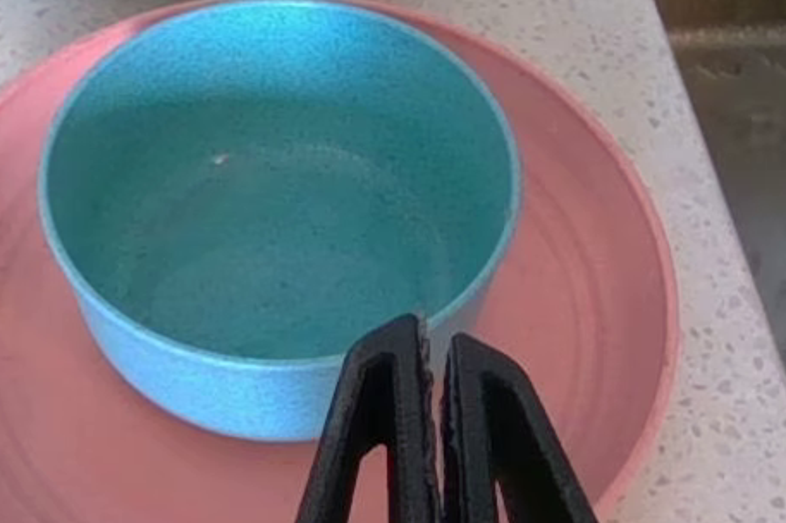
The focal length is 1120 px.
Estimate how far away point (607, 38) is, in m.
0.376
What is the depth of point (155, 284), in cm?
30.2
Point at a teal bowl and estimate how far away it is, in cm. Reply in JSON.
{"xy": [277, 148], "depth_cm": 31.9}
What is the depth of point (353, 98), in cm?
30.8
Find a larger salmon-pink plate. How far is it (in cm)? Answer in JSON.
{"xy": [131, 504], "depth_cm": 28.1}
